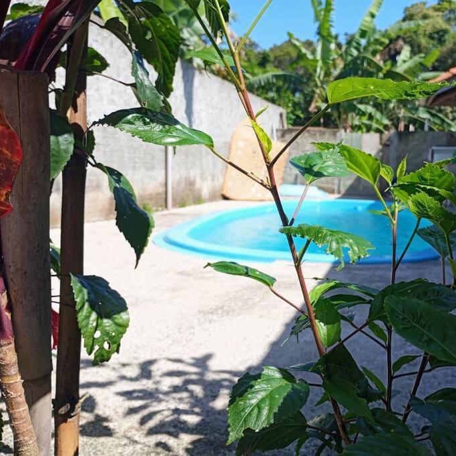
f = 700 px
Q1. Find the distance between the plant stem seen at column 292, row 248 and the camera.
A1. 115.4 centimetres

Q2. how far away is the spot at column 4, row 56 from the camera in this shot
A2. 118.9 centimetres

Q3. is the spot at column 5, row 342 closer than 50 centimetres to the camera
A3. Nope

